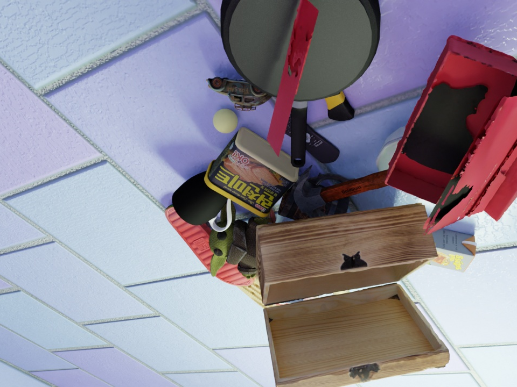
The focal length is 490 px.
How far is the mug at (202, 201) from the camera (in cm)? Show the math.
Edges: (179, 216), (212, 189)
Physical size: about 8.0 cm
Apparent size = sqrt((212 - 179)^2 + (216 - 189)^2) = 43 px
Depth = focal length * physical size / apparent size = 490 * 8.0 / 43 = 91.2 cm
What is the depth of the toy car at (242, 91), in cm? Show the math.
Edges: (208, 78), (257, 106)
Physical size: about 8.5 cm
Apparent size = sqrt((257 - 208)^2 + (106 - 78)^2) = 56 px
Depth = focal length * physical size / apparent size = 490 * 8.5 / 56 = 74.4 cm
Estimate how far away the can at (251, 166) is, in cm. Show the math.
Edges: (220, 153), (283, 193)
Physical size: about 13.0 cm
Apparent size = sqrt((283 - 220)^2 + (193 - 153)^2) = 75 px
Depth = focal length * physical size / apparent size = 490 * 13.0 / 75 = 84.9 cm
